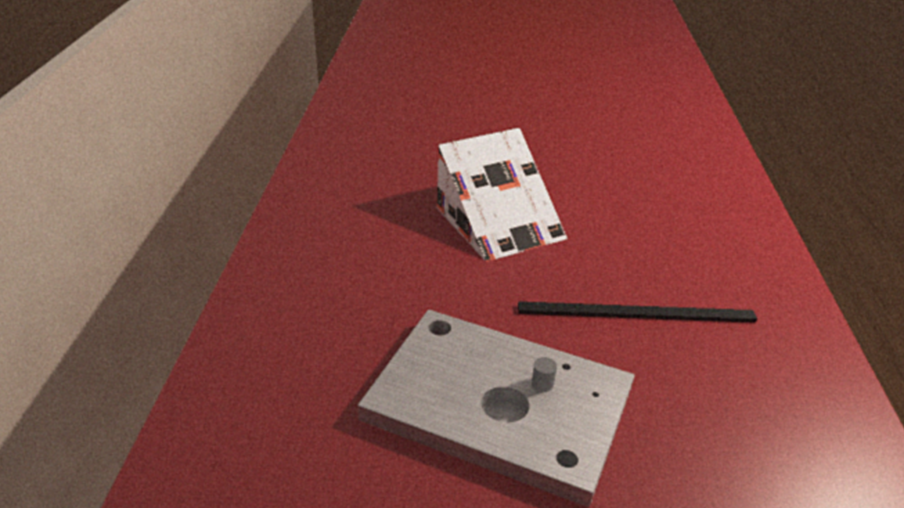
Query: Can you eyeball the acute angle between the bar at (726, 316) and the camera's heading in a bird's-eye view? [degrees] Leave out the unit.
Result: 89
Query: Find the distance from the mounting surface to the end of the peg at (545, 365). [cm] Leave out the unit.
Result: 2.1
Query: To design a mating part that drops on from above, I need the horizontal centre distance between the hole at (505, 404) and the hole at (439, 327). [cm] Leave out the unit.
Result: 10.5
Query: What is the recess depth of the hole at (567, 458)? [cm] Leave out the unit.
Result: 1.5
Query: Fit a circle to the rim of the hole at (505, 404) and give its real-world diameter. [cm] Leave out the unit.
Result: 3.9
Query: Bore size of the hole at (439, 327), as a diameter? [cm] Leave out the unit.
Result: 2.1
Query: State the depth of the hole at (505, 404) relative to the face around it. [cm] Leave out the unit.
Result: 1.6
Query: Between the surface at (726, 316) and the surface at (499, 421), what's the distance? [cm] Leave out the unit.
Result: 27.4
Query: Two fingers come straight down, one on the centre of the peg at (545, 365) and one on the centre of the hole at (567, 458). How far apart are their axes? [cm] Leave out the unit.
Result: 7.9
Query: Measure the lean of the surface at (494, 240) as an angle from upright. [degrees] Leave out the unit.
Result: 55
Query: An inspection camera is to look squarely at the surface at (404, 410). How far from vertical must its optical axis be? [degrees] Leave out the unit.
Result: 0
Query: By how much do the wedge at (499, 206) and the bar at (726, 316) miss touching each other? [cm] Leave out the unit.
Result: 7.7
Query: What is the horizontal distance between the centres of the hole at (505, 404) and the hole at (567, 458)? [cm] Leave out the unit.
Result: 6.9
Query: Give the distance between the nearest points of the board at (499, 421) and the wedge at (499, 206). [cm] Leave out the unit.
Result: 11.8
